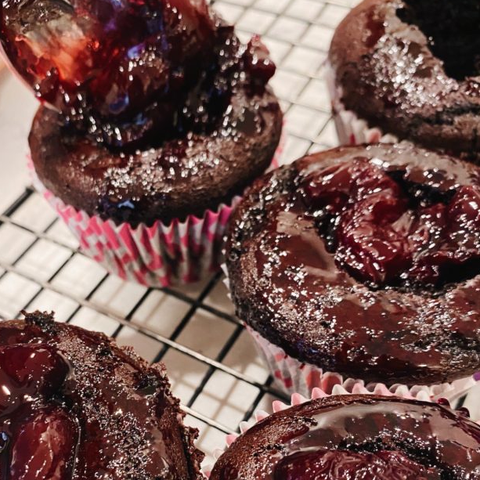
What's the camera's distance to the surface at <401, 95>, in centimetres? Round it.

The camera is 25 centimetres from the surface at <401, 95>.

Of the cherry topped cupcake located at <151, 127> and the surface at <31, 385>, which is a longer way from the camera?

The cherry topped cupcake located at <151, 127>.

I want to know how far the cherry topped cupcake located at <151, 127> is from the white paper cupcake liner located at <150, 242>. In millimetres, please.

About 30 millimetres, straight-line.

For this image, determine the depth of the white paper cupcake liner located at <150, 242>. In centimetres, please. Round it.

Estimated at 26 centimetres.

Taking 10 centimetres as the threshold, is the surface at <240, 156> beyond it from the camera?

Yes

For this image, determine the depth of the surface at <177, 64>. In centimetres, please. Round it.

About 24 centimetres from the camera.

